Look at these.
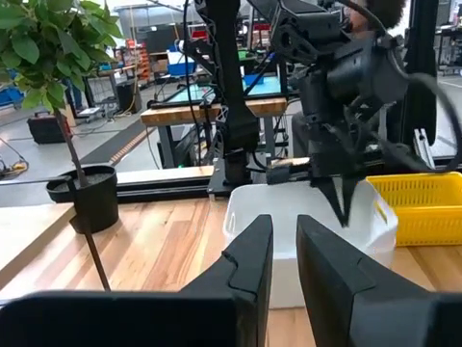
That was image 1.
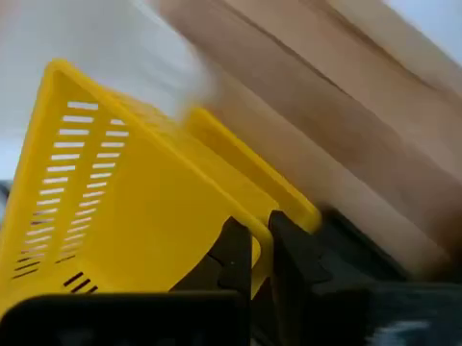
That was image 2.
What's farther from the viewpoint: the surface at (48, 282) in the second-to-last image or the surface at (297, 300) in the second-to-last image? The surface at (48, 282) in the second-to-last image
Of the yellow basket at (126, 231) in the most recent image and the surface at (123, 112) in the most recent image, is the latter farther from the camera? No
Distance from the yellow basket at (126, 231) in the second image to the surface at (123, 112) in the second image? 9.1 centimeters
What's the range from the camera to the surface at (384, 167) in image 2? 24.1 centimeters
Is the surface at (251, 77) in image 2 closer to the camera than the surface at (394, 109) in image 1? Yes
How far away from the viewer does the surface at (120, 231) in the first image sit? 60.4 centimeters
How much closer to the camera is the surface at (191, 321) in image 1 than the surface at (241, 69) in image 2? 22.2 centimeters
